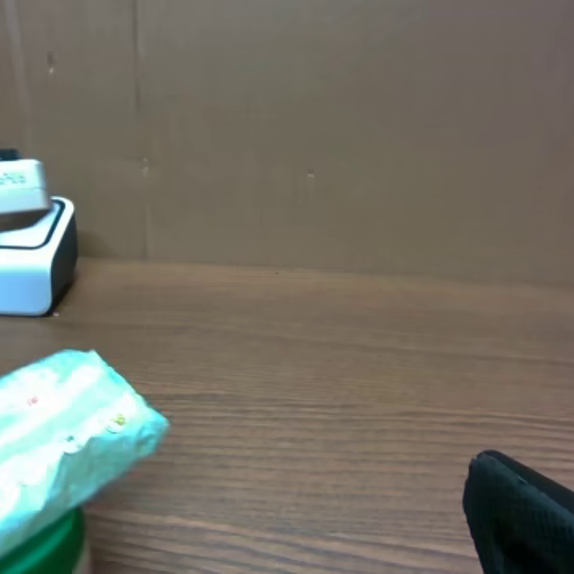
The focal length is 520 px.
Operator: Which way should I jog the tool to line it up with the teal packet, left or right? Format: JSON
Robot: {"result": "left"}
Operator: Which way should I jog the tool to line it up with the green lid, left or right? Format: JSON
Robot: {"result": "left"}
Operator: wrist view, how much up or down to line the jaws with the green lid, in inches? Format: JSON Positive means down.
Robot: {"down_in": 4.0}
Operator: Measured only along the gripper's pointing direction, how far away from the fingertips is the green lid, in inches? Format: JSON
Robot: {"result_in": 2.5}
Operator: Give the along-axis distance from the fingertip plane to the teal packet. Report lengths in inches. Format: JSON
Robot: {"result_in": 3.8}
